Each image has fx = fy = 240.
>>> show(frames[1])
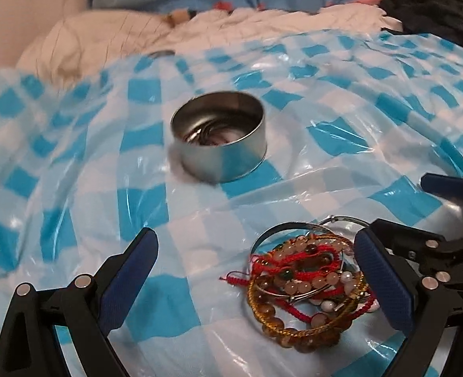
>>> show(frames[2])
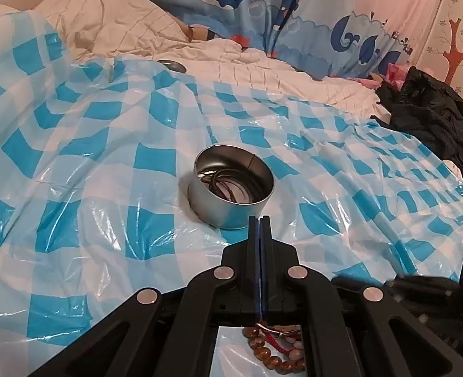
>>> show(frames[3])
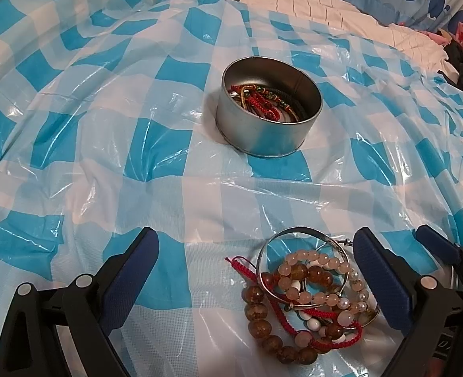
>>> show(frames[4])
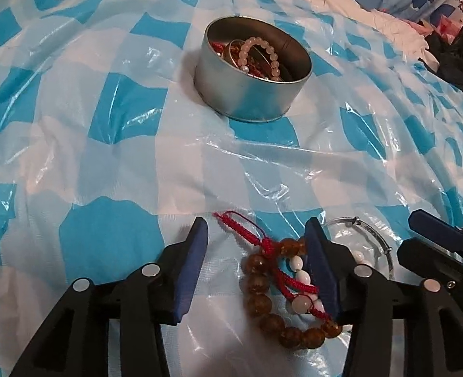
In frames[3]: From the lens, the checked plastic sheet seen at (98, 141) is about 186 millimeters away.
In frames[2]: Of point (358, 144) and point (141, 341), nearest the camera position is point (141, 341).
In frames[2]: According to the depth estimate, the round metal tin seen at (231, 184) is 329 millimeters from the camera.
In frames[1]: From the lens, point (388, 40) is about 608 millimeters away.
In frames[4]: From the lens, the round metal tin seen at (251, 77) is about 161 millimeters away.
